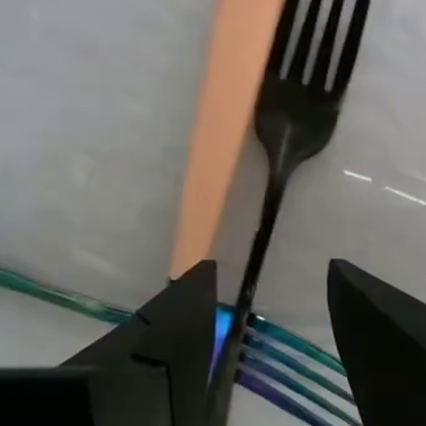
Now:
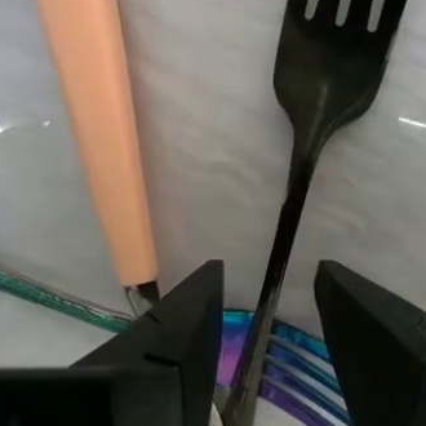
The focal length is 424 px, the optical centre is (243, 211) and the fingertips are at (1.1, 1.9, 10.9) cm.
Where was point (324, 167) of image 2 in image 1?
[290, 189]
